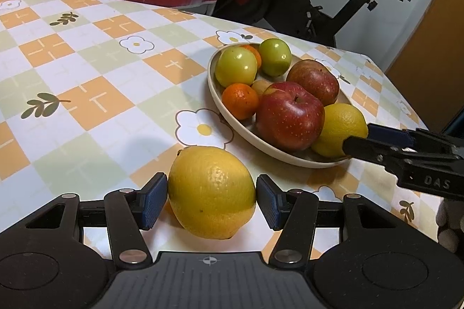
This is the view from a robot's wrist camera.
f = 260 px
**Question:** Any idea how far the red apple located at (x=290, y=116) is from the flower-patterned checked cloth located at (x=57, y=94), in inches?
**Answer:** 8.3 in

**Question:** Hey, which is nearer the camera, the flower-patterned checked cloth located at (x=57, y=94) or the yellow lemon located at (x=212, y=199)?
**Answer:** the yellow lemon

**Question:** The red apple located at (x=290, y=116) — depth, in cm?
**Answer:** 20.9 cm

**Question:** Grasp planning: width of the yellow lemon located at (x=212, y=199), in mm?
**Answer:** 50 mm

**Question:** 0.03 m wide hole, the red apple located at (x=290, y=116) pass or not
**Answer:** no

